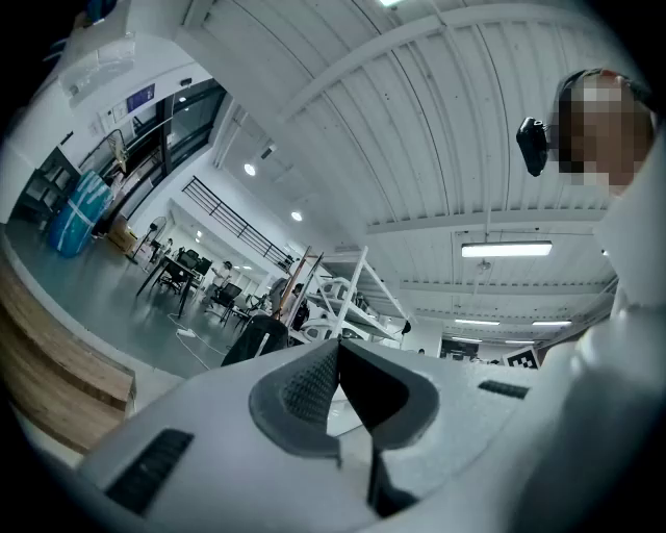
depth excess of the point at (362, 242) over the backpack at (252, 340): 1.71 meters
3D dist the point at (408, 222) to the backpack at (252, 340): 2.22 meters
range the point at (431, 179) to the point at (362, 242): 1.38 meters
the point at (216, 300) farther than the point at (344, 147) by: 1.87 meters
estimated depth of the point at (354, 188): 1.99 meters
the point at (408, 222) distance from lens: 2.05 meters
